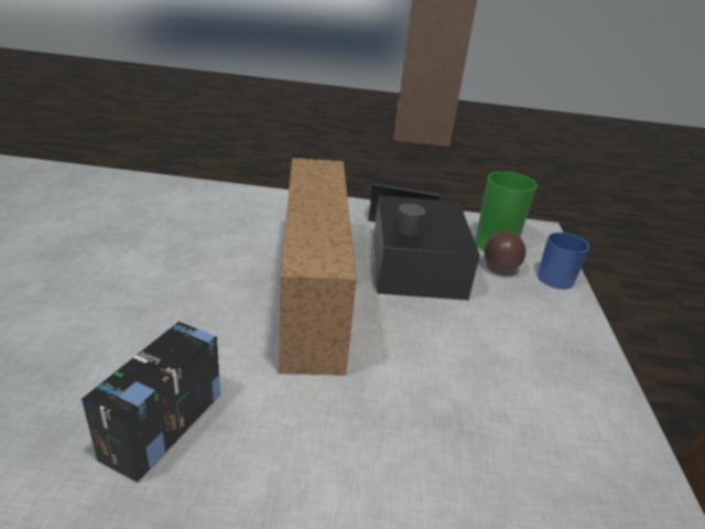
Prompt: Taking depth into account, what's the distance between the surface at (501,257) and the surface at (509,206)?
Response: 2.3 in

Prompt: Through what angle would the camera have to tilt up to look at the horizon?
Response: 32°

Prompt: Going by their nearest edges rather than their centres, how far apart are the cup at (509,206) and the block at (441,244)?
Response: 1.1 in

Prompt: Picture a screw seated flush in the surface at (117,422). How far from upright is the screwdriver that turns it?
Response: 89°

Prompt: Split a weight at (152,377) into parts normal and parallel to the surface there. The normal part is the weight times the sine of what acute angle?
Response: 90°

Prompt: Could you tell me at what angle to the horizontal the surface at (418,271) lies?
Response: 90°

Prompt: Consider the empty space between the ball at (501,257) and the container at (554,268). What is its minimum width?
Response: 0.7 in

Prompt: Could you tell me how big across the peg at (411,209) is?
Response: 1.0 in

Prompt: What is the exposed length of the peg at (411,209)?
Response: 0.8 in

